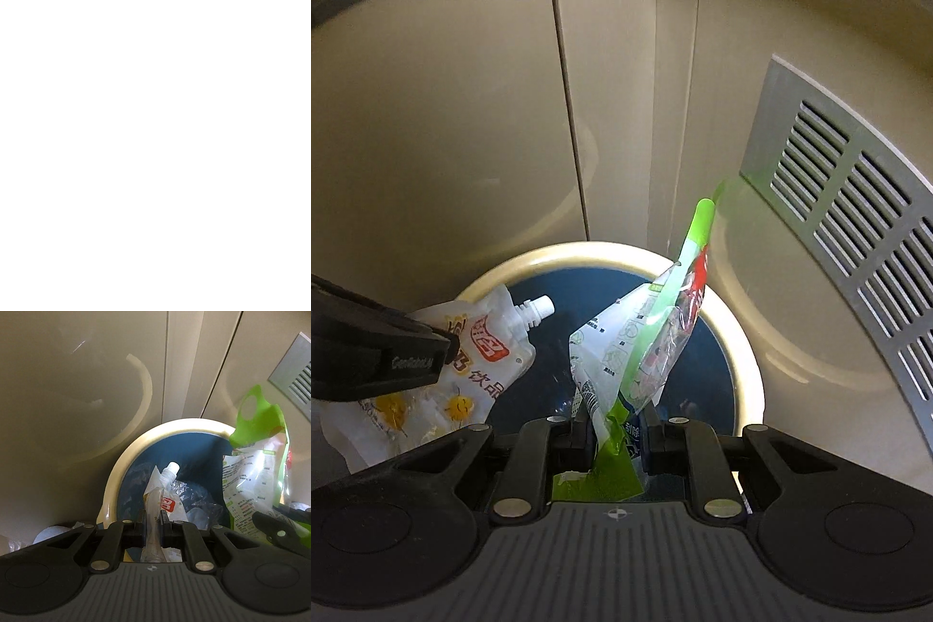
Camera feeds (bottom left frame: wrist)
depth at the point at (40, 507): 22.2 centimetres
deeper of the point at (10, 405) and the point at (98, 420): The point at (98, 420)
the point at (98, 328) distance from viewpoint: 11.3 centimetres
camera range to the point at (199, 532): 8.9 centimetres
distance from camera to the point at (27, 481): 16.7 centimetres
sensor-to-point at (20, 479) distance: 15.4 centimetres
